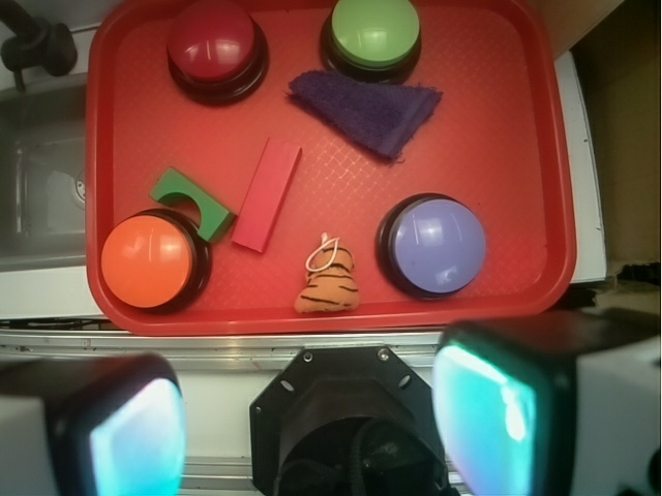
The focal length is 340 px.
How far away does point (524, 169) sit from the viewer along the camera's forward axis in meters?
0.295

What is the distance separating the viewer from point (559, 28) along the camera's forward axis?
10.37 inches

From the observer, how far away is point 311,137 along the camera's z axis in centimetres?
29.2

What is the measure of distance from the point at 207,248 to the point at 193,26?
0.586 ft

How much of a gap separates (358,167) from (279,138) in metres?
0.072

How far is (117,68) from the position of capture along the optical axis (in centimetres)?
29.4

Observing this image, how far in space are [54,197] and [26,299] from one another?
0.094m

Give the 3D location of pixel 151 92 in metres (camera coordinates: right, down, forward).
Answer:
(-0.144, -0.143, 0.293)

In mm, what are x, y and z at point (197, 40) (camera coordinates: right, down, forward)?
(-93, -168, 259)

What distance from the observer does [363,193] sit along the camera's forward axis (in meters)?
0.291

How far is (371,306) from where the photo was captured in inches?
11.32

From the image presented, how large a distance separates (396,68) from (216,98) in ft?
0.498

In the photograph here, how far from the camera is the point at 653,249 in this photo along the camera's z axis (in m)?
0.271

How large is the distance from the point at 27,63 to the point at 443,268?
40.3cm

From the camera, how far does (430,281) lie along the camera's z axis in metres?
0.262

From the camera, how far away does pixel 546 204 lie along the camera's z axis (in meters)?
0.293

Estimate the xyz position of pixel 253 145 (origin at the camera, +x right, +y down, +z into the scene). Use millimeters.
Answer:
(-52, -93, 291)

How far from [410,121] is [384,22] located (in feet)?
0.262
